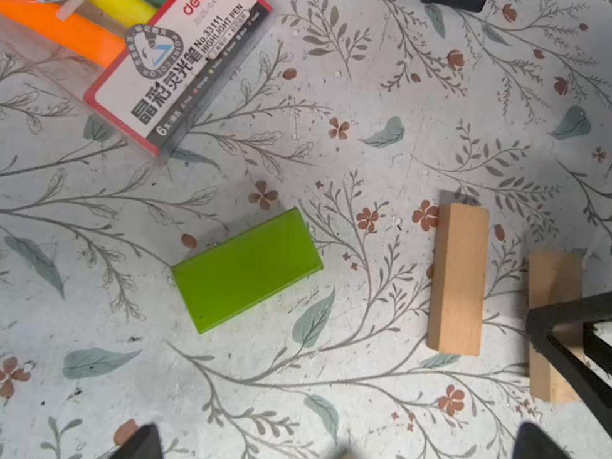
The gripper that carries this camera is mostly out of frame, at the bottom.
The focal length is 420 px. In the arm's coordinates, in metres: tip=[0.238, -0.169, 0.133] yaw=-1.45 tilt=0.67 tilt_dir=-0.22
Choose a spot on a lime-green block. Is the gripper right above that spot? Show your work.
Lime-green block: pixel (242, 271)
Where the gripper would land: (269, 358)
Offset right in the picture ≈ -0.015 m
Offset up in the picture ≈ 0.039 m
Picture right, in the arm's axes = (cos(yaw), sin(yaw)) = (cos(-1.45), sin(-1.45)) = (0.121, -0.993)
Picture up, in the arm's axes = (-sin(yaw), cos(yaw)) = (0.993, 0.121)
Move = offset right * picture right + offset up * picture up = -0.015 * (0.121, -0.993) + 0.039 * (0.993, 0.121) = (0.037, 0.020) m
Target = tip + move = (0.238, -0.169) + (0.037, 0.020) = (0.275, -0.149) m
Distance to move = sqrt(0.037^2 + 0.020^2) = 0.042 m
Lined up (within 0.02 m)? 0.042 >= 0.02, so no
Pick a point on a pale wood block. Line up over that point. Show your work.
Pale wood block: pixel (463, 224)
Where the gripper would land: (269, 358)
Offset right in the picture ≈ 0.102 m
Offset up in the picture ≈ 0.063 m
Picture right, in the arm's axes = (cos(yaw), sin(yaw)) = (cos(-1.45), sin(-1.45)) = (0.121, -0.993)
Picture up, in the arm's axes = (-sin(yaw), cos(yaw)) = (0.993, 0.121)
Move = offset right * picture right + offset up * picture up = 0.102 * (0.121, -0.993) + 0.063 * (0.993, 0.121) = (0.075, -0.094) m
Target = tip + move = (0.238, -0.169) + (0.075, -0.094) = (0.313, -0.263) m
Distance to move = sqrt(0.075^2 + (-0.094)^2) = 0.120 m
Lined up already (within 0.02 m)? 0.120 >= 0.02, so no
